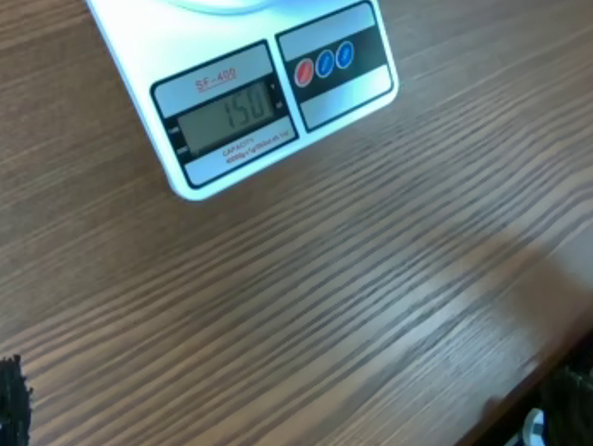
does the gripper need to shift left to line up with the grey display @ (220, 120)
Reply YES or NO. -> YES.
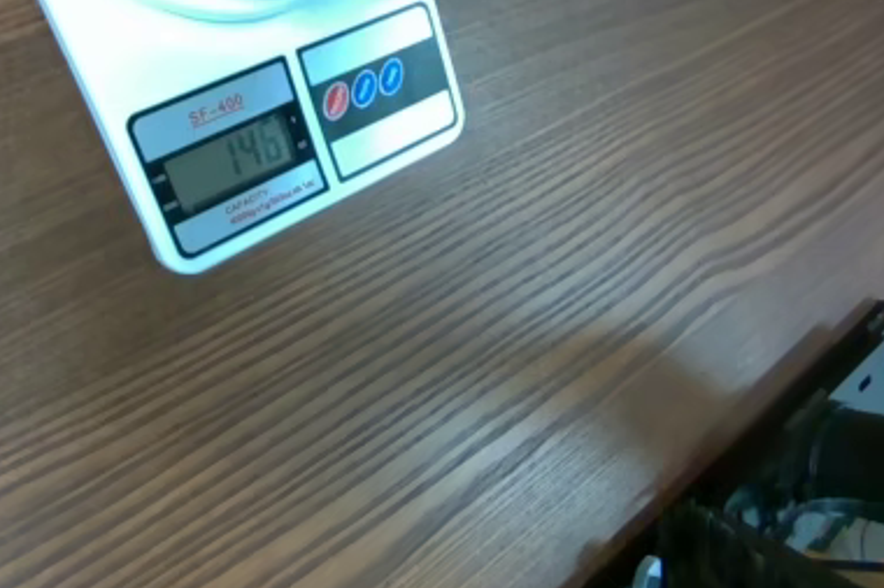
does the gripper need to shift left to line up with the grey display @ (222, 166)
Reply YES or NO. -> YES.
